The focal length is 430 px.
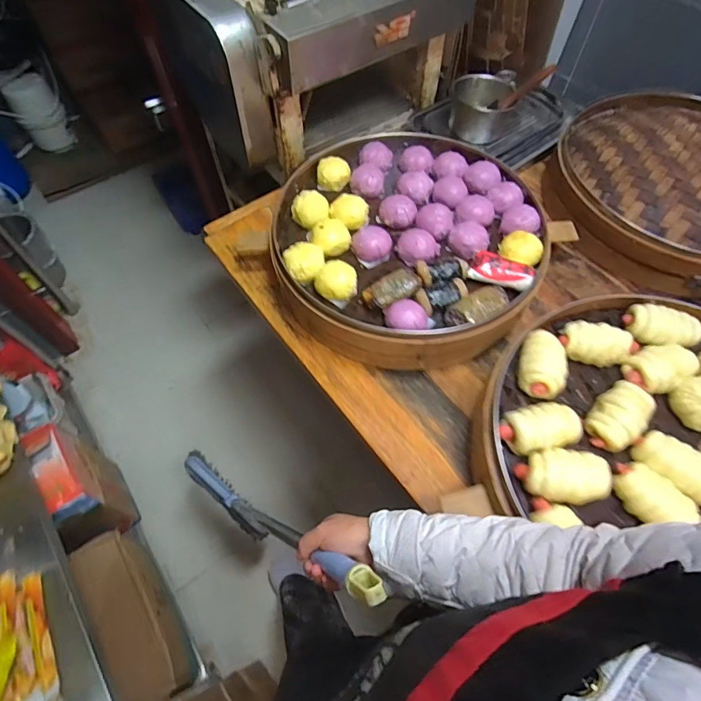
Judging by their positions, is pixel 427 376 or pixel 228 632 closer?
pixel 427 376

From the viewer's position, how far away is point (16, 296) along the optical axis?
153.7 centimetres

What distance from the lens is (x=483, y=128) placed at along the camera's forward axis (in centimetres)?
105.6

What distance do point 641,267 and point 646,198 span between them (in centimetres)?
13.1

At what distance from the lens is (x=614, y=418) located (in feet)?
1.90

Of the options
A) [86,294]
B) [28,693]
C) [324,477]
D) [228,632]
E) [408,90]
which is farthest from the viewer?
[86,294]

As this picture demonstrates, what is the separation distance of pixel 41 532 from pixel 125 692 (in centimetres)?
43.8

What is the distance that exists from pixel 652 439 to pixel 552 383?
0.464 ft

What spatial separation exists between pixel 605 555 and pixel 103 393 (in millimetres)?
1886

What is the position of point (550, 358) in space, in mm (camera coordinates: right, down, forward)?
(296, 12, 632)

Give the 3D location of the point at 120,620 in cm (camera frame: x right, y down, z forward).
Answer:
(-55.6, 65.4, 103.2)

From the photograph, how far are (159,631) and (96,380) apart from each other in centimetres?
110.2

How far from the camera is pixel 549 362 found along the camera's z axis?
2.055ft

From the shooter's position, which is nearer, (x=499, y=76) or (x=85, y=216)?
(x=499, y=76)

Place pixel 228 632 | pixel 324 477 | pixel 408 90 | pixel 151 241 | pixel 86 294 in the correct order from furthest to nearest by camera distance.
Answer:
pixel 151 241
pixel 86 294
pixel 324 477
pixel 228 632
pixel 408 90

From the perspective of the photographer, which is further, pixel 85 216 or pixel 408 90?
pixel 85 216

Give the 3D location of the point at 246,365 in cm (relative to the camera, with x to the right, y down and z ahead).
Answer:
(-46.3, 6.8, 189.9)

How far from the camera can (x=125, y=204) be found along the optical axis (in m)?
2.14

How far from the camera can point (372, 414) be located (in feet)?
2.29

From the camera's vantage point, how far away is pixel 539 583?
35.4cm

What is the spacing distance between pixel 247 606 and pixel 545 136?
1.60 metres

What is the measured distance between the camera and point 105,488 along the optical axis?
115.4cm

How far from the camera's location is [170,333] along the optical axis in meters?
1.98
